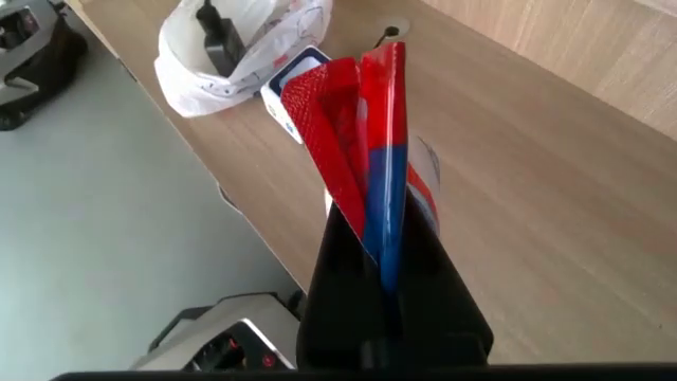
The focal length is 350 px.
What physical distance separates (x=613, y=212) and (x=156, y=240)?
1.352m

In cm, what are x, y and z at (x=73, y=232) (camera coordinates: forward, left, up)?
(135.4, 104.4, -17.8)

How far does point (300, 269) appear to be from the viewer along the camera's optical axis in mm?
434

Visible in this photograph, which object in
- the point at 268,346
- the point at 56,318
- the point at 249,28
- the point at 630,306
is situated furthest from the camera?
the point at 56,318

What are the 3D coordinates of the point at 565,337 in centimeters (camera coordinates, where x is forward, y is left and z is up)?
(36.7, -24.6, -16.2)

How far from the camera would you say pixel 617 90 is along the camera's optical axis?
455mm

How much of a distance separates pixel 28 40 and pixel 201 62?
161.5cm

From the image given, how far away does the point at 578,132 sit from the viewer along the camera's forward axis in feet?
1.555

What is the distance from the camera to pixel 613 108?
47.3 cm

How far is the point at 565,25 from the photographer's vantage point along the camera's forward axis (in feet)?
1.485

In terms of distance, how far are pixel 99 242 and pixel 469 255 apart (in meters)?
1.410

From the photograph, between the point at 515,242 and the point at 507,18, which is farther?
the point at 507,18

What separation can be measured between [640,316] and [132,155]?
5.493ft

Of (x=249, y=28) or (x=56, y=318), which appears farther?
(x=56, y=318)

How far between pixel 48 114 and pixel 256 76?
171.6 cm

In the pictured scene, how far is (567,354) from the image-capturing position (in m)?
0.361

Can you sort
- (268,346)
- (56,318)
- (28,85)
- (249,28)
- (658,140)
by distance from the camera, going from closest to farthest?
(658,140)
(249,28)
(268,346)
(56,318)
(28,85)

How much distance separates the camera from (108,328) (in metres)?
1.165

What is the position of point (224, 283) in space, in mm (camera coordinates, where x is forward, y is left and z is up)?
(1174, 383, -326)

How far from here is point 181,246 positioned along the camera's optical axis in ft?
4.143

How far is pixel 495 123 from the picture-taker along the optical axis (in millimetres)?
498

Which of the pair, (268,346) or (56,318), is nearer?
(268,346)

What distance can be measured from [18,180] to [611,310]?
204.8 cm
